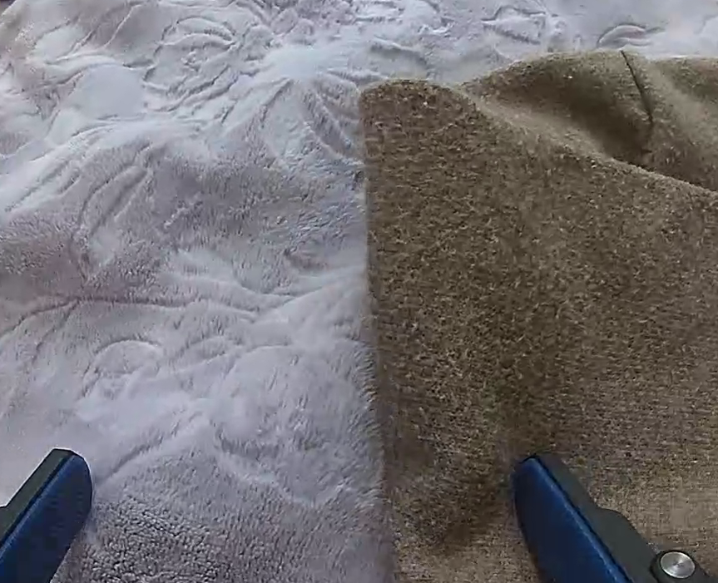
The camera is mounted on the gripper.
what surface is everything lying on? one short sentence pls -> It's a soft, pale fleecy blanket with an embossed pattern.
So which is further, the lilac embossed blanket located at (130, 153) or the brown knitted sweater located at (630, 279)? Format: JSON -> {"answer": "lilac embossed blanket"}
What's the camera's distance to the spot at pixel (354, 419)? I need it in cm. Round it. Format: JSON -> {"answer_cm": 11}
When you look at this photo, can you tell me which of the two, the spot at pixel (158, 48) or the spot at pixel (398, 398), is positioned farther away from the camera that took it? Format: JSON -> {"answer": "spot at pixel (158, 48)"}
What is the depth value of the spot at pixel (17, 483)? I need it in cm. Round it. Format: JSON -> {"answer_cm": 10}
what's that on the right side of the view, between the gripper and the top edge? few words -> folded brown knit-look fabric
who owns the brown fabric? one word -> Unknown
